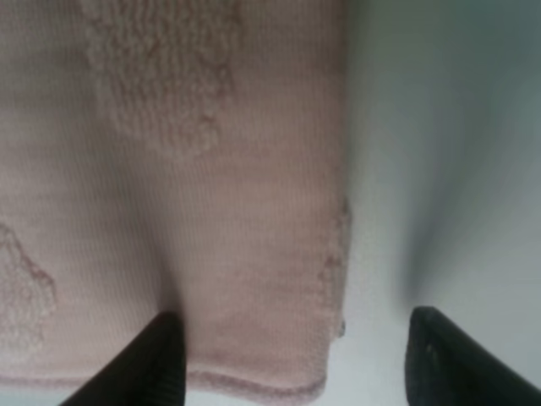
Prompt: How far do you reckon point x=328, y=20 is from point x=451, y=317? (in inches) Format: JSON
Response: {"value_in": 3.1}

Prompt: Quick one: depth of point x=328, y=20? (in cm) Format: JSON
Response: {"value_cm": 9.9}

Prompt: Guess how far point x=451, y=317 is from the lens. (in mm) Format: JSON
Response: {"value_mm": 130}

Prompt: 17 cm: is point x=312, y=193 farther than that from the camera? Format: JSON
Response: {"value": false}

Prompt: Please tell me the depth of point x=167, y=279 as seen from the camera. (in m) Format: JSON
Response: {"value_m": 0.125}

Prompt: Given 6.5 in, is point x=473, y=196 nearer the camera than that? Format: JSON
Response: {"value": true}

